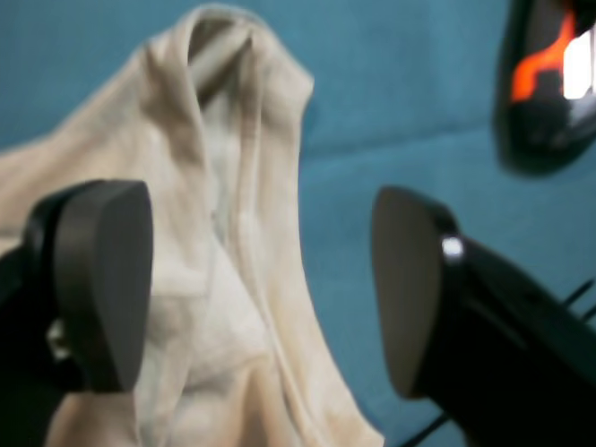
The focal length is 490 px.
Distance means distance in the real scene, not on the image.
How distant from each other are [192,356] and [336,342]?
59 millimetres

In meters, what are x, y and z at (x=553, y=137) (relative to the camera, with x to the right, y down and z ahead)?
(0.094, -0.031, 0.192)

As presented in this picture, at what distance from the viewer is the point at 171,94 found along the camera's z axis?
207mm

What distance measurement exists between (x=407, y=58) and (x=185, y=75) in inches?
3.69

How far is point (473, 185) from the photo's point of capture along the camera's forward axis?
206mm

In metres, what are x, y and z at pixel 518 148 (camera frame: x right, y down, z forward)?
(0.088, -0.030, 0.207)

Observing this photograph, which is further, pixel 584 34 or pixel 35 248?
pixel 584 34

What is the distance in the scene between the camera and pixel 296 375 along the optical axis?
0.655 ft

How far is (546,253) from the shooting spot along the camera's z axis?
0.20 m

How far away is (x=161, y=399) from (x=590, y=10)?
0.717 feet

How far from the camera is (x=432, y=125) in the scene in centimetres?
21.0

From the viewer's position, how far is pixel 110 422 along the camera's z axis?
0.19 m

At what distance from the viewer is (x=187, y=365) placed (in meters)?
0.19

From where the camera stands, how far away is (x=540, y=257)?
0.660ft

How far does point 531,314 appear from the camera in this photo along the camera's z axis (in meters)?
0.07

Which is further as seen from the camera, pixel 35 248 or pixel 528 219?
pixel 528 219

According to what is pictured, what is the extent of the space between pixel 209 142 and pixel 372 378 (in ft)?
0.40

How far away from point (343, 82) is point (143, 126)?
0.288 ft

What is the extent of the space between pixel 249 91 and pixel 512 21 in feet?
0.37

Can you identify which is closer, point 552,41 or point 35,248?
point 35,248

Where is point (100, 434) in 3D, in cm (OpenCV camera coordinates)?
(-8.0, 8.6, 18.9)
